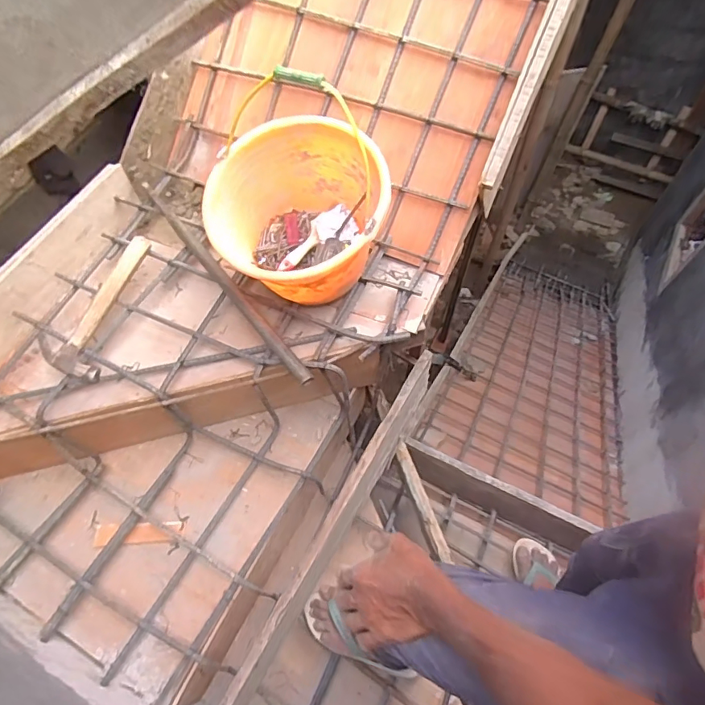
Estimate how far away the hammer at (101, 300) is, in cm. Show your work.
Edge pixels: (136, 236), (79, 378)
True span parallel to the image plane: about 29.2 cm
Span in pixels = sqrt((136 - 79)^2 + (378 - 236)^2) = 153 px
Focal length: about 490 px
Depth = focal length * true span / span in pixels = 490 * 29.2 / 153 = 93.5 cm
